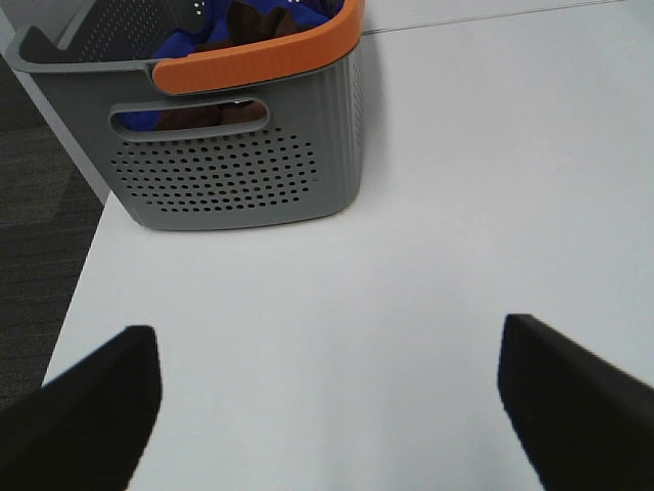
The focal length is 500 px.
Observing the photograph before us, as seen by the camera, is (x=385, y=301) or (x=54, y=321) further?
(x=54, y=321)

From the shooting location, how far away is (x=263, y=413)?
368 millimetres

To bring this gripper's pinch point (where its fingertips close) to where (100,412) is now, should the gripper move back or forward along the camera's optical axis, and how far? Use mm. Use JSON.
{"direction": "back", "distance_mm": 29}

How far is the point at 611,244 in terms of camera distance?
0.42 meters

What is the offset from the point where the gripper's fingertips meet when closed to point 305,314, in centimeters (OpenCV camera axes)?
(-1.7, 4.4, 29.7)

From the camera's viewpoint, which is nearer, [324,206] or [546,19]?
[324,206]

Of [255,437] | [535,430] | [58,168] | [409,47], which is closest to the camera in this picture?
[535,430]

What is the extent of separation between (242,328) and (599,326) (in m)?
0.28

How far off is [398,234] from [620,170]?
21.9 centimetres

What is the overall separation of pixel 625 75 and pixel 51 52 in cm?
58.0

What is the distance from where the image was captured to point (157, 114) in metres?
0.39

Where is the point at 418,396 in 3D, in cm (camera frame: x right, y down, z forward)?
(6.7, 12.4, 36.2)

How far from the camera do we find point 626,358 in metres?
0.36

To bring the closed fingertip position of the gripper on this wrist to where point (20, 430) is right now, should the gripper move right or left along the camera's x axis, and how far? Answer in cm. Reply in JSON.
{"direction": "left", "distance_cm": 4.5}

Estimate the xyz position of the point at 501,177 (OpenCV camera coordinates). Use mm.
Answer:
(171, -44, 491)

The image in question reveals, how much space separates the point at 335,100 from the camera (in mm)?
383

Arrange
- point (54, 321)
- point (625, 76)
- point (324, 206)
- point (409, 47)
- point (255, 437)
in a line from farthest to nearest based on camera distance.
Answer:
1. point (54, 321)
2. point (409, 47)
3. point (625, 76)
4. point (324, 206)
5. point (255, 437)

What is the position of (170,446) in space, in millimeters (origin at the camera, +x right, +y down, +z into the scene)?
(-110, 158, 361)

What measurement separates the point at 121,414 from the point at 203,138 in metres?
0.31

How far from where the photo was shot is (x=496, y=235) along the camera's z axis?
0.45 m

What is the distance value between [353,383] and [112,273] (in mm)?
250

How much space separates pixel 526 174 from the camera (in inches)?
19.26

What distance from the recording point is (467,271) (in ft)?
1.40

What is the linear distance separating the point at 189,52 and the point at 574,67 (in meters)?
0.46

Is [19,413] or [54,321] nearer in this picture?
[19,413]

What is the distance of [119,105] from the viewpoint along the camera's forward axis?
36.4 cm

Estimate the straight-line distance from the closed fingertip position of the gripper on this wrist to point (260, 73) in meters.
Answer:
0.26
